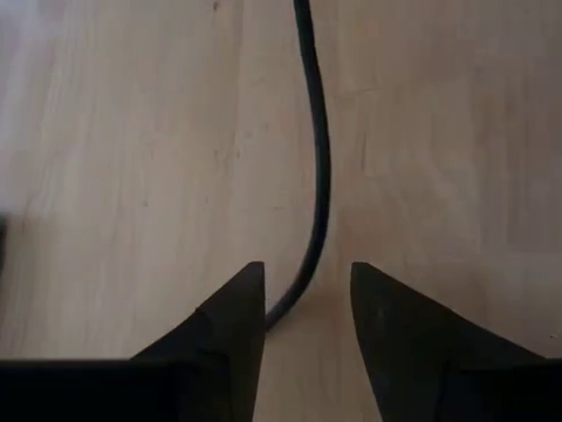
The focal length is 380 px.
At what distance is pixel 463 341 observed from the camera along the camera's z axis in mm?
63

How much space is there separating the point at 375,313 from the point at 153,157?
12.8cm

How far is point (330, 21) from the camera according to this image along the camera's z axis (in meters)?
0.152

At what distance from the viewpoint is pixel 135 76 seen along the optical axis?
0.628 ft

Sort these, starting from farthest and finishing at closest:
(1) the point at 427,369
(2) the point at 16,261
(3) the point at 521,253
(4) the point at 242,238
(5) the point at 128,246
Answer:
(2) the point at 16,261
(5) the point at 128,246
(4) the point at 242,238
(3) the point at 521,253
(1) the point at 427,369

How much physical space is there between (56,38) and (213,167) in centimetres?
15.8

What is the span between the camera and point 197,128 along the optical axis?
0.167 metres

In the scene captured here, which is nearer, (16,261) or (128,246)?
(128,246)

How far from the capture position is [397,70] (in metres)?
0.136

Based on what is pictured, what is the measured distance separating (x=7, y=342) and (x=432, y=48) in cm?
23.1

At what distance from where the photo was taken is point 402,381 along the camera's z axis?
74mm

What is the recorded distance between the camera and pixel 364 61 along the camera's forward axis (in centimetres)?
14.2

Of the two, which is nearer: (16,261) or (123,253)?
(123,253)

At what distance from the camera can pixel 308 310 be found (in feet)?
0.421

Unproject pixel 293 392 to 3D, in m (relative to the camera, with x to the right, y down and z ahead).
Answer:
(0.004, 0.060, 0.124)

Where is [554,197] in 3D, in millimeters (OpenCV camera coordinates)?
(78, -4, 108)

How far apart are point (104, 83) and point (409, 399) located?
203 mm
